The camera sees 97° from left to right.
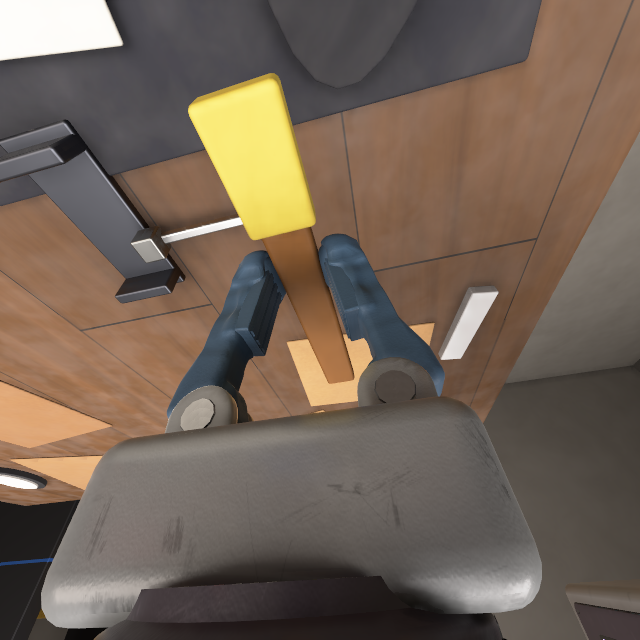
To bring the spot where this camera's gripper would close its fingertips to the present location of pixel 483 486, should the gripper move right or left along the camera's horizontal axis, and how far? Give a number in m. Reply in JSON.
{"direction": "right", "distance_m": 0.030}

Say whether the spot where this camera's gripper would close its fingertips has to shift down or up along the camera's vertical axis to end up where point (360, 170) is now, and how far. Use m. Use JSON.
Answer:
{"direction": "up", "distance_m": 0.086}

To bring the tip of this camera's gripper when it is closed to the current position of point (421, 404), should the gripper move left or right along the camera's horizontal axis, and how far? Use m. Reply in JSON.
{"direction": "right", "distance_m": 0.025}

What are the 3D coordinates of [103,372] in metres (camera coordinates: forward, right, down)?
(0.379, -0.292, 0.071)

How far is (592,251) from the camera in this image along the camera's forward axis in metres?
1.187

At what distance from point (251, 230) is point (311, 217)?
2.1 cm

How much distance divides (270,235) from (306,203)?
0.017 m

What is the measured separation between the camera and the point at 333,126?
0.608 ft

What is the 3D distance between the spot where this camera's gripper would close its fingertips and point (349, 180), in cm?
12.5

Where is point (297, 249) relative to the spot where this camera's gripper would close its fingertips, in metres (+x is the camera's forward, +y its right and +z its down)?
(-0.017, 0.000, -0.003)

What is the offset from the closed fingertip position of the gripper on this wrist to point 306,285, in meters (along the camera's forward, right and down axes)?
(-0.003, 0.002, 0.009)

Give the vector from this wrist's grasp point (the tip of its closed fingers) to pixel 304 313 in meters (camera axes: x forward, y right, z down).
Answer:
(0.010, 0.001, 0.020)

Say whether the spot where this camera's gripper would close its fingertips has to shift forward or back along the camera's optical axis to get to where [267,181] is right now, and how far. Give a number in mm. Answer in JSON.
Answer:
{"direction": "back", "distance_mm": 38}

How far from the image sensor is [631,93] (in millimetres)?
180

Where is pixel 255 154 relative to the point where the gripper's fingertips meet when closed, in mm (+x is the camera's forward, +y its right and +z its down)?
(-43, -10, -22)

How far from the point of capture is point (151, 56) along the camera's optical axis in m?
0.154

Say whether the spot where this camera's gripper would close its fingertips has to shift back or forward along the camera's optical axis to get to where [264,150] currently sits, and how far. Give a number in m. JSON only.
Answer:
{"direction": "back", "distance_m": 0.044}

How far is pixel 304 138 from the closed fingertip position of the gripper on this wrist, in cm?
12.1

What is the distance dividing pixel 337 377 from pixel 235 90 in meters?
0.146

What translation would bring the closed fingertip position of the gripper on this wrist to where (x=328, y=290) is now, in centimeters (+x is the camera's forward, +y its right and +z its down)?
(0.2, 1.2, 1.1)
